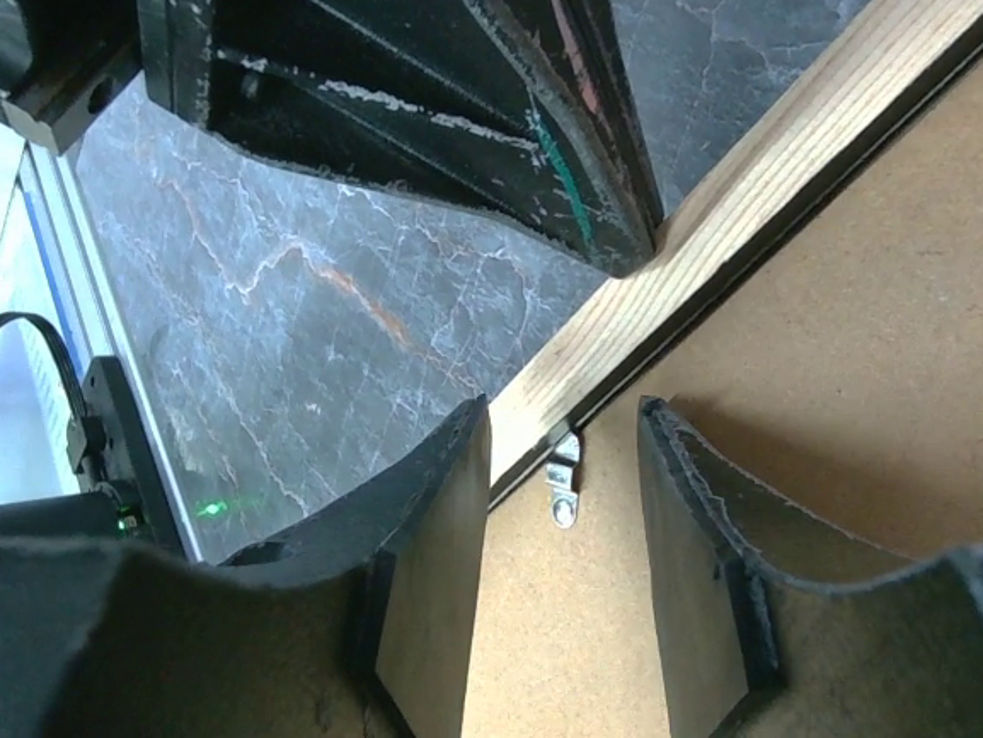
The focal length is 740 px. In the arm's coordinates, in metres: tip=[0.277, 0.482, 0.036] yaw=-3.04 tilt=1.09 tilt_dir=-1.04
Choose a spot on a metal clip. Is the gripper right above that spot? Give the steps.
Metal clip: at (561, 464)
Spot straight below the gripper: (586, 412)
Offset right in the image ≈ -0.012 m
Offset up in the image ≈ -0.012 m
Image right, in the arm's axes = (cos(yaw), sin(yaw)) = (cos(-3.04), sin(-3.04)) = (-0.995, -0.101)
Image up, in the arm's axes = (-sin(yaw), cos(yaw)) = (0.101, -0.995)
Move = offset right × image right + offset up × image up = -0.012 × (-0.995, -0.101) + (-0.012) × (0.101, -0.995) = (0.011, 0.013) m
New position = tip + move = (0.277, 0.482) + (0.011, 0.013) = (0.288, 0.495) m
Distance to move = √(0.011² + 0.013²) = 0.017 m
Lined up (within 0.02 m)? 0.017 < 0.02, so yes
